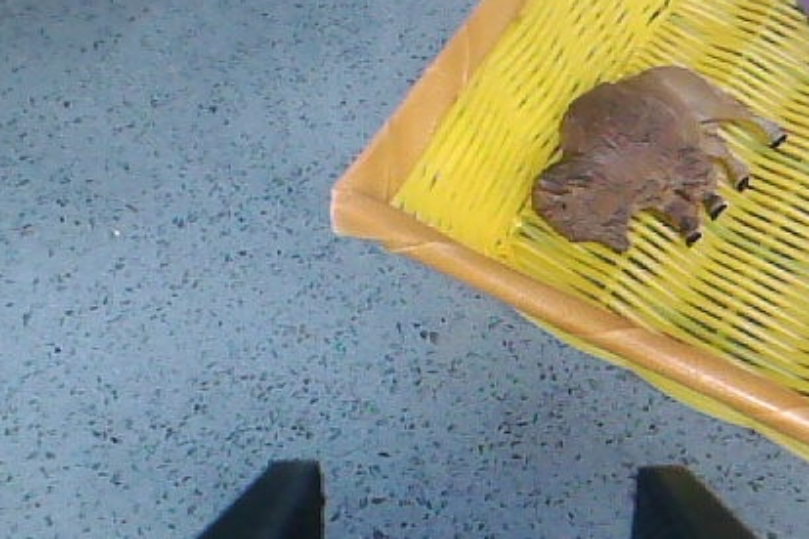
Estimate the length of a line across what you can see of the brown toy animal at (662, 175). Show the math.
Actual size ~ 6.0 cm
Edge pixels: (567, 114), (720, 212)
Apparent size = sqrt((720 - 567)**2 + (212 - 114)**2) = 182 px
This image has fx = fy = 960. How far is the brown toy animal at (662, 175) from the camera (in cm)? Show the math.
Distance = focal length * actual size / apparent size = 960 * 6.0 / 182 = 31.6 cm
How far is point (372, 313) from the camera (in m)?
0.320
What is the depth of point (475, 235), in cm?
30.1
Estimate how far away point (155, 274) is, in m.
0.326
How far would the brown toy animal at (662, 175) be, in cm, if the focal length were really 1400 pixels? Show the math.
Distance = focal length * actual size / apparent size = 1400 * 6.0 / 182 = 46.2 cm
